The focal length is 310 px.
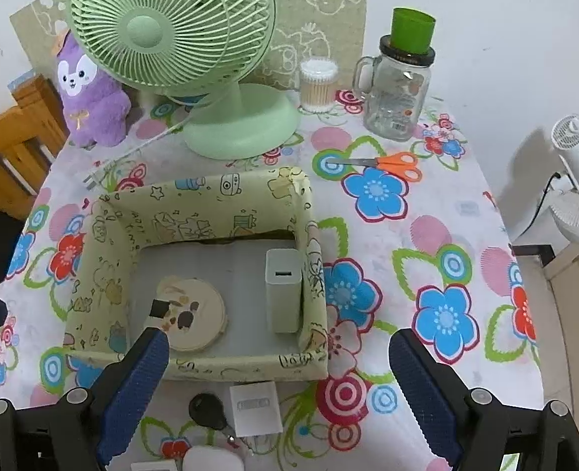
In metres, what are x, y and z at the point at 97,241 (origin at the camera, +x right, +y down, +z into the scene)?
(-0.169, 0.004, 0.234)

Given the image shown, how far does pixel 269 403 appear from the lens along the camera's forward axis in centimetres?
22.4

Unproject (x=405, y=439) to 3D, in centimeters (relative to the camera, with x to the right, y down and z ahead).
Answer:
(10.8, 18.4, 22.0)

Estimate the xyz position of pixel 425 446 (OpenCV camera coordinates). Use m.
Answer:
(0.129, 0.192, 0.215)

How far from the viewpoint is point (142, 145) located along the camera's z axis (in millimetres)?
430

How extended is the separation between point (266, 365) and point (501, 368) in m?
0.26

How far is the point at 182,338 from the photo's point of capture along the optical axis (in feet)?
0.84

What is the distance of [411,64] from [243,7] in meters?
0.21

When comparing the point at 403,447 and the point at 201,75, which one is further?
the point at 201,75

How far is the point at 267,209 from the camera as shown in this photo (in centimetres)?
28.0

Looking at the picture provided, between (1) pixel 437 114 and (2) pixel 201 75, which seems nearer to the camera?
(2) pixel 201 75

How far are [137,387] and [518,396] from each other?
0.35m

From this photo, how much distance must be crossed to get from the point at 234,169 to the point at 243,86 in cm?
17.2

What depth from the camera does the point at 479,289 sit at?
29.4 centimetres

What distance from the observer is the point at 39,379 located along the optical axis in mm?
243

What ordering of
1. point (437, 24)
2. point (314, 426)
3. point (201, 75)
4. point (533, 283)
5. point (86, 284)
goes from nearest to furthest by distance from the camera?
1. point (86, 284)
2. point (314, 426)
3. point (201, 75)
4. point (437, 24)
5. point (533, 283)

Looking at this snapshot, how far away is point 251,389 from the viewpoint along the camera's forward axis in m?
0.23

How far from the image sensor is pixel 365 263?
1.036 feet

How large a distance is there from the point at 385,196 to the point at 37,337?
1.549ft

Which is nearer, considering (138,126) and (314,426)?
(314,426)

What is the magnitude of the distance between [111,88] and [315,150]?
332 millimetres

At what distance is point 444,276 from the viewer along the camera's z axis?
30.4 centimetres

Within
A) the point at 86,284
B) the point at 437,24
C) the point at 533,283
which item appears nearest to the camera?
the point at 86,284
